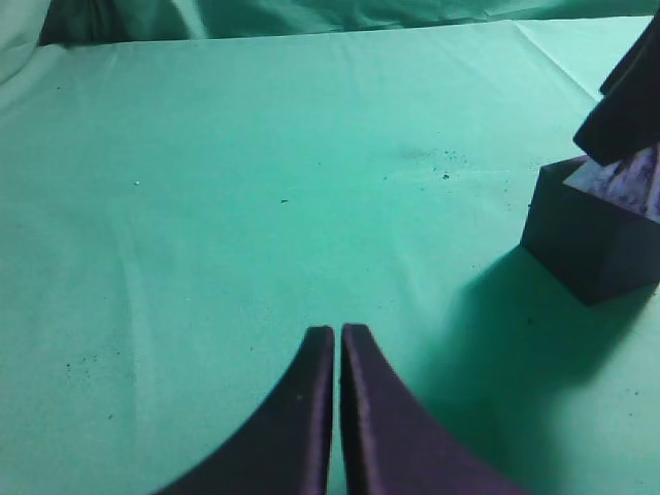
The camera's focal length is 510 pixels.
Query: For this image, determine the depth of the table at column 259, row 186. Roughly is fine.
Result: 404 millimetres
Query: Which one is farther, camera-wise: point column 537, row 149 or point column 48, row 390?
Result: Point column 537, row 149
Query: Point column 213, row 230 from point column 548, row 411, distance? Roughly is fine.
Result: 238 millimetres
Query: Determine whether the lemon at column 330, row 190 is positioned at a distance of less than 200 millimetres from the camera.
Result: I can't answer that: there isn't a lemon in the photo.
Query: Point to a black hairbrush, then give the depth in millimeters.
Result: No black hairbrush in view, so I can't say.
